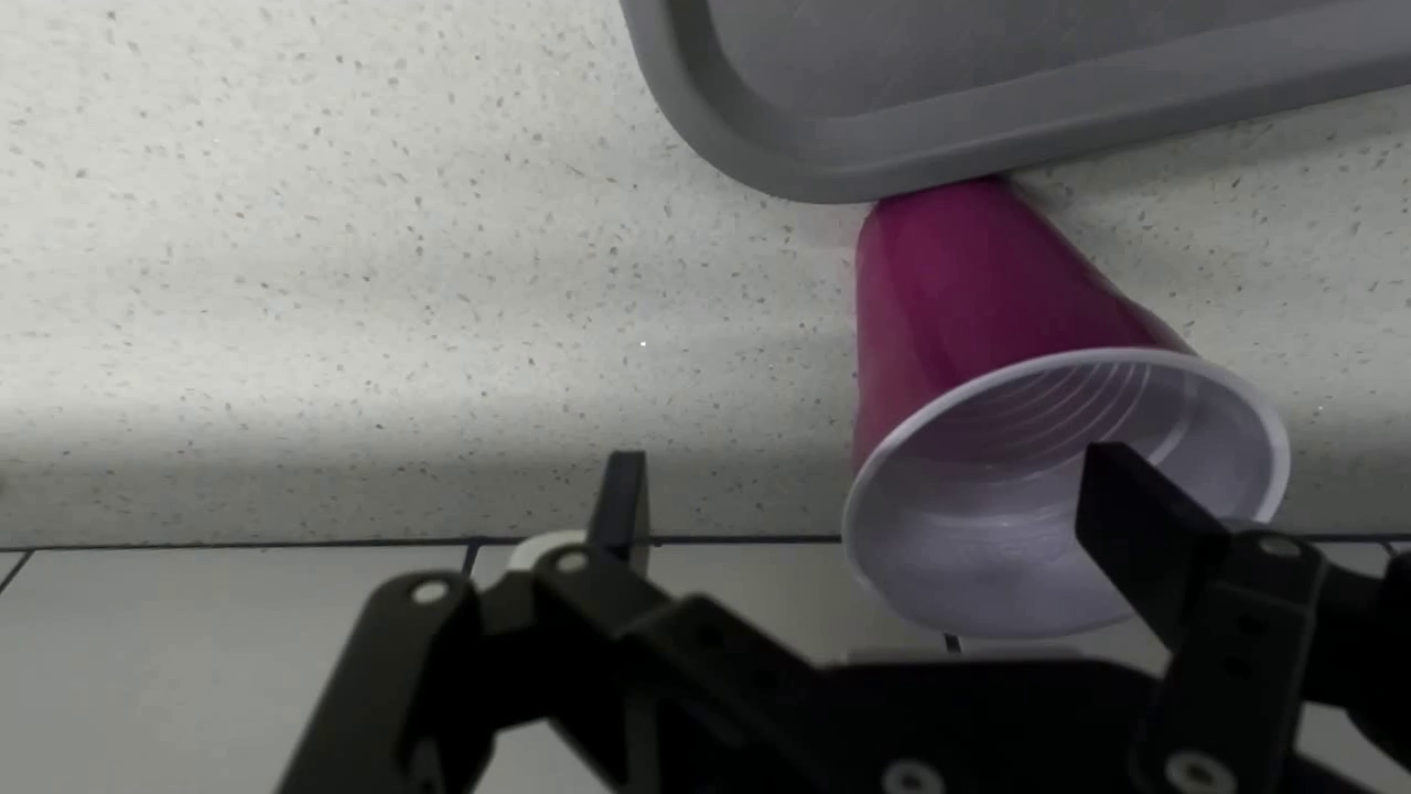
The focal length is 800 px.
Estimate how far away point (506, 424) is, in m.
0.319
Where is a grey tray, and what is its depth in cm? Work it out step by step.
Position in the image: (850, 100)
Endpoints: (658, 101), (1316, 101)
Span in the image = 1316 - 658 = 658 px
Real span ≈ 17.9 cm
Distance from the camera = focal length · real span / span in the image = 800 · 17.9 / 658 = 21.8 cm
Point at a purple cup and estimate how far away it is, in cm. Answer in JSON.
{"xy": [972, 475], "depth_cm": 21.5}
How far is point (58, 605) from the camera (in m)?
0.347
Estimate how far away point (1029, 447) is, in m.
0.213
